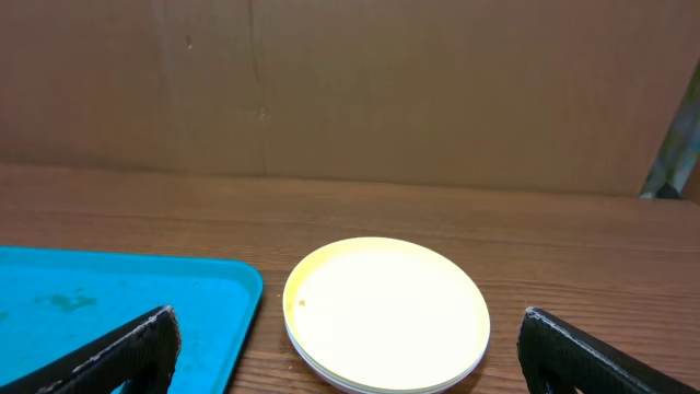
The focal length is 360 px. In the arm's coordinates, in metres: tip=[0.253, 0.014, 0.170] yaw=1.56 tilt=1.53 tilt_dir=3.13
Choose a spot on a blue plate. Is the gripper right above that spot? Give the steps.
Blue plate: pixel (73, 293)
Where the gripper would land: below the image
Offset right in the image ~ -0.272 m
Offset up in the image ~ 0.202 m
Image right, in the arm's axes = (cos(yaw), sin(yaw)) = (cos(1.56), sin(1.56)) = (0.011, 1.000)
Image up, in the arm's axes = (-sin(yaw), cos(yaw)) = (-1.000, 0.011)
Move = offset right * image right + offset up * image up = -0.272 * (0.011, 1.000) + 0.202 * (-1.000, 0.011) = (-0.205, -0.270) m
New position = tip + move = (0.253, 0.014) + (-0.205, -0.270) = (0.048, -0.256) m
Distance to move = sqrt((-0.205)**2 + (-0.270)**2) = 0.339 m
Lined up (within 0.02 m)? 0.339 >= 0.02, so no
